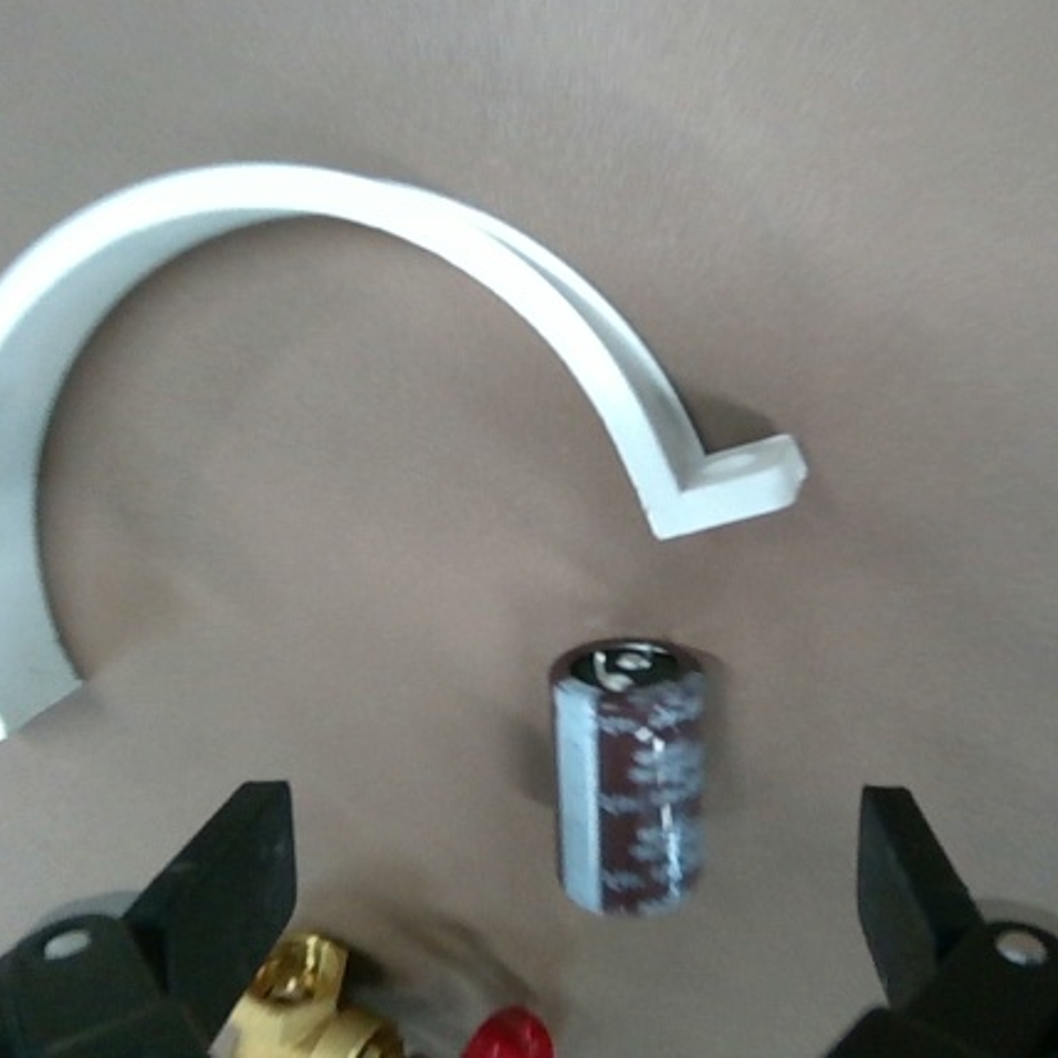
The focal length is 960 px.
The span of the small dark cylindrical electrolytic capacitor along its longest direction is 5.3 cm.
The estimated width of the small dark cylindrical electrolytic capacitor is 2.9 cm.
